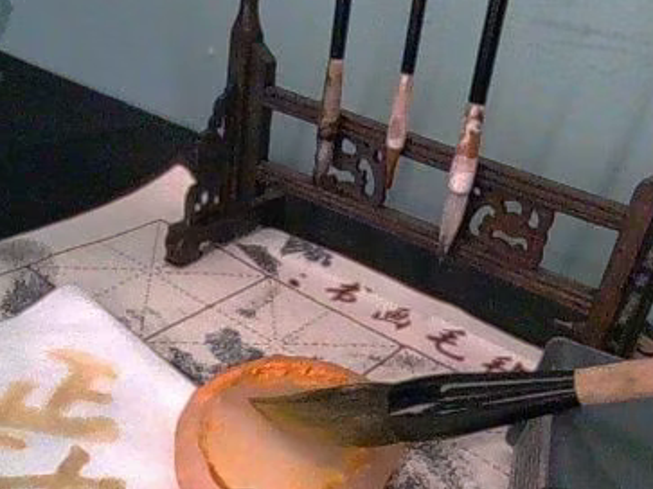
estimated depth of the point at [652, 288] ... 310 mm
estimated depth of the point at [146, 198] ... 520 mm
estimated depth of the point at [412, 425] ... 261 mm
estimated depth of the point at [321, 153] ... 396 mm
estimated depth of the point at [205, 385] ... 319 mm
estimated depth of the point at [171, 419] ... 316 mm
